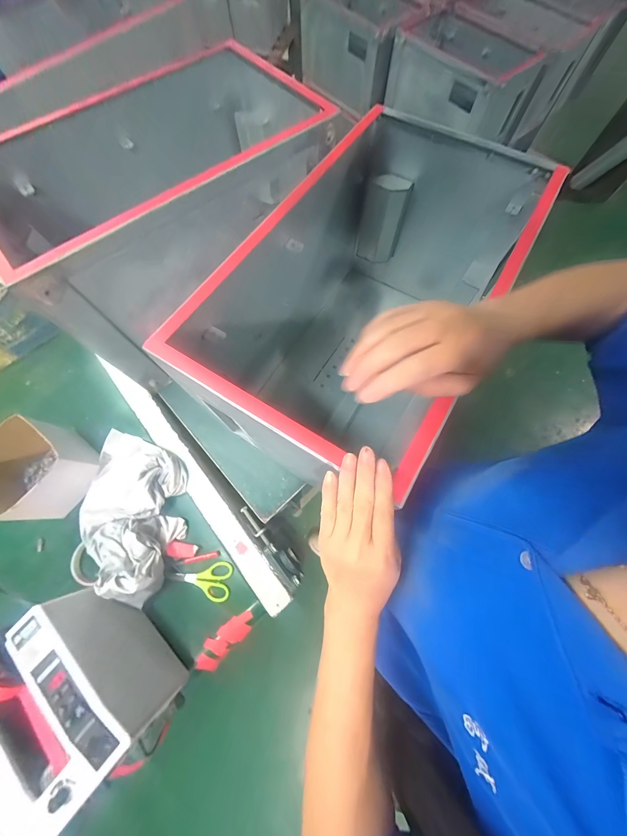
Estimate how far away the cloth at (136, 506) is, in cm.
49.6
